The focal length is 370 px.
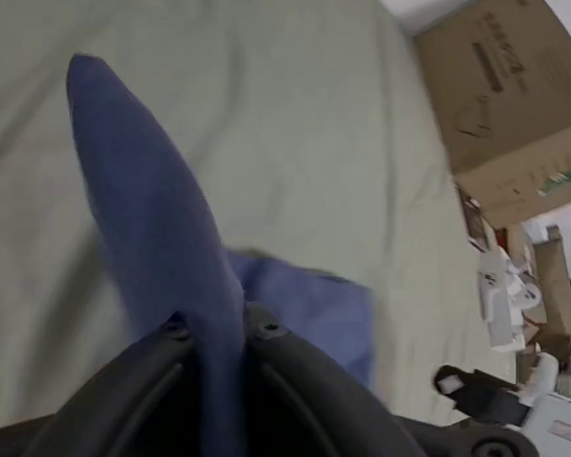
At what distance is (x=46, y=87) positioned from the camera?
0.219 m

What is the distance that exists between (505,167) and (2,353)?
109.0 cm

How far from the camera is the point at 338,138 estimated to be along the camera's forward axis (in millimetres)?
536

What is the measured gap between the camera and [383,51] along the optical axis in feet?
2.933

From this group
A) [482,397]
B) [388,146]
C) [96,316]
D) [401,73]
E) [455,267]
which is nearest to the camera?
[96,316]

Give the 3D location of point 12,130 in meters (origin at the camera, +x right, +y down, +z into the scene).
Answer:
(-0.180, -0.059, 0.196)

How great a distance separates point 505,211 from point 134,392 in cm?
131.1

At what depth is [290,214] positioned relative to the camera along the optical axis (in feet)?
1.310

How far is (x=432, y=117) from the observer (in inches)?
41.85

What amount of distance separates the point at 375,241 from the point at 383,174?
14.5 centimetres

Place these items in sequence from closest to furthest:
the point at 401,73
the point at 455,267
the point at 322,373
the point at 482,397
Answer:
the point at 322,373 < the point at 482,397 < the point at 455,267 < the point at 401,73

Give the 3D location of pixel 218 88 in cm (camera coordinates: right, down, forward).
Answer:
(-6.8, -14.6, 36.5)

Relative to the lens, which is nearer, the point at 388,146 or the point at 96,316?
the point at 96,316

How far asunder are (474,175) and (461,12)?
0.600 metres

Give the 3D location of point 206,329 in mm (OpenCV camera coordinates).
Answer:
(-20, 28, 97)

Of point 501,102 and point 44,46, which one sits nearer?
point 44,46

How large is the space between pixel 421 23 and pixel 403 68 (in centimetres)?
32.4

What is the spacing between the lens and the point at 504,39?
93.4 cm

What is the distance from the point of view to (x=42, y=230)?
8.00 inches

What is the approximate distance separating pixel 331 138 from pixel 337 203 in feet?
0.339

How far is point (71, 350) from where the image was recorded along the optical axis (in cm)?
20.2

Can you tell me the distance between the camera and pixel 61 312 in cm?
20.2

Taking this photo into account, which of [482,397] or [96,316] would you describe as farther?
[482,397]
